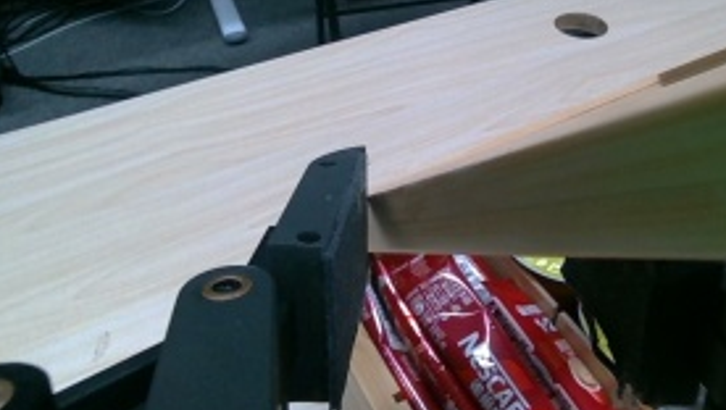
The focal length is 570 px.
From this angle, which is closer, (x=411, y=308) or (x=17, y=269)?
(x=411, y=308)

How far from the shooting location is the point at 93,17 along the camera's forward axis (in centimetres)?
192.5

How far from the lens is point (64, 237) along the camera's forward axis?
364 mm

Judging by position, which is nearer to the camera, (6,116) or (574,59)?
(574,59)

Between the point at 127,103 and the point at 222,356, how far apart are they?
44.0 centimetres

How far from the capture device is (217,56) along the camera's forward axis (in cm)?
171.8

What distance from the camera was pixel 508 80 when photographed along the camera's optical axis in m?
0.452

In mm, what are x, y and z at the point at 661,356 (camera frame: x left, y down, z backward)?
(-40, 20, -73)

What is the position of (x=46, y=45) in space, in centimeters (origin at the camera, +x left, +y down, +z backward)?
(95.2, -48.4, -180.1)

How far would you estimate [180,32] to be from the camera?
1827mm

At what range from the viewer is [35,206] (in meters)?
0.385

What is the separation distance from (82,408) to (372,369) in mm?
145

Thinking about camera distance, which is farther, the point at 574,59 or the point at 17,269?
the point at 574,59

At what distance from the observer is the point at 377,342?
0.227m

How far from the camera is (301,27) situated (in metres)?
1.812

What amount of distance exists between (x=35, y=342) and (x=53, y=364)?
19 millimetres

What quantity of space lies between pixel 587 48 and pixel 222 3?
162.4 centimetres
